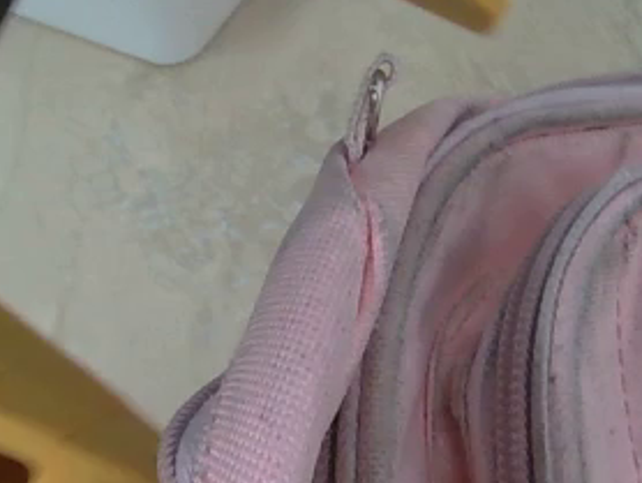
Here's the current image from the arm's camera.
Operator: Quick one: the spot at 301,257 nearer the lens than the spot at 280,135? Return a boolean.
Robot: True
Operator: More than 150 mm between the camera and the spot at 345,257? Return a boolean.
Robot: False
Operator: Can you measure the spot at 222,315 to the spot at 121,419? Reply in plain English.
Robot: Close to 245 mm.
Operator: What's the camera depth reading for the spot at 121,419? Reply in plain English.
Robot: It's roughly 130 mm from the lens.
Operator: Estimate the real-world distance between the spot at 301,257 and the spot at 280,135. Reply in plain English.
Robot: 337 mm or so.
